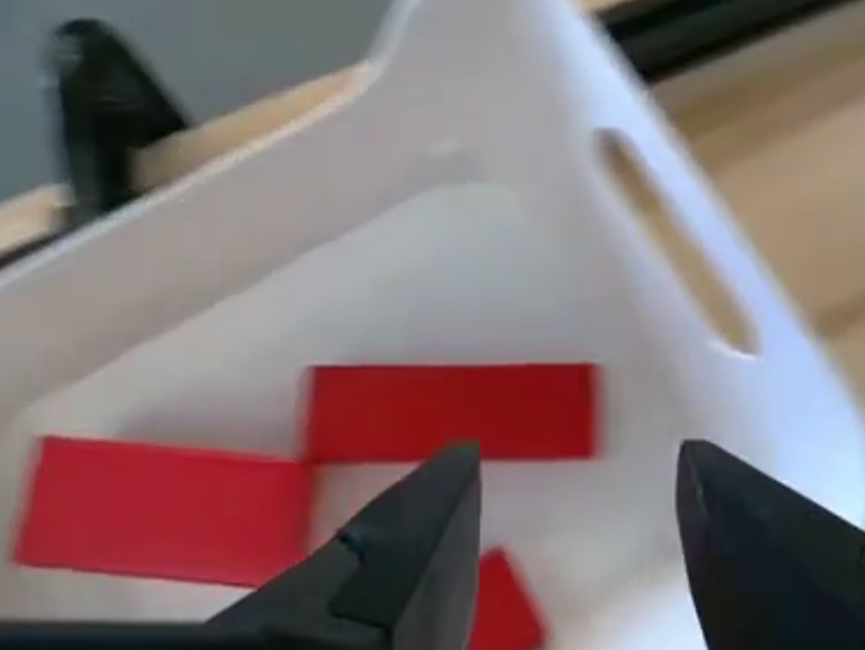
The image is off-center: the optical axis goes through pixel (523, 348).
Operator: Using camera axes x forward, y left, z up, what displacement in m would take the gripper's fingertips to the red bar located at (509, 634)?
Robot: 0.079, 0.013, -0.053
